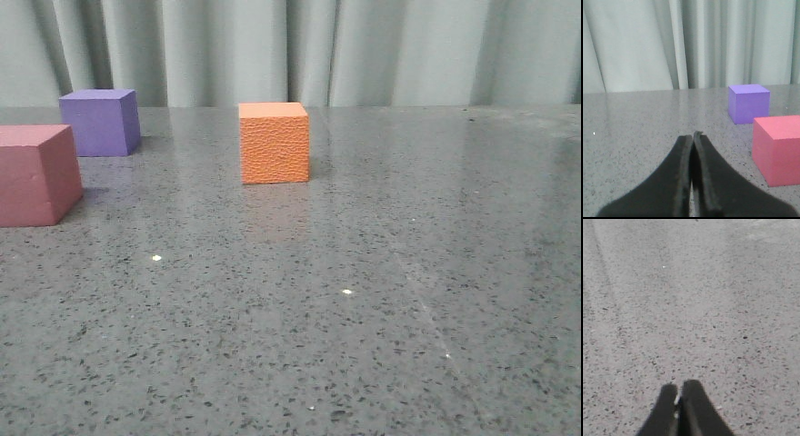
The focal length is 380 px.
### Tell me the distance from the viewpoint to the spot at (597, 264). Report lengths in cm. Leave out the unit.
42.4

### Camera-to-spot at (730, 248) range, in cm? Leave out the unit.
43.6

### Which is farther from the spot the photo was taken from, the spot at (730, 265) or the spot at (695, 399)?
spot at (730, 265)

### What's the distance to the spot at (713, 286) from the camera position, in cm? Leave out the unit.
35.4

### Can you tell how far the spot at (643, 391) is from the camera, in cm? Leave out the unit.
23.6

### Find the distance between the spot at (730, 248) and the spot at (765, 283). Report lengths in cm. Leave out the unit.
9.9

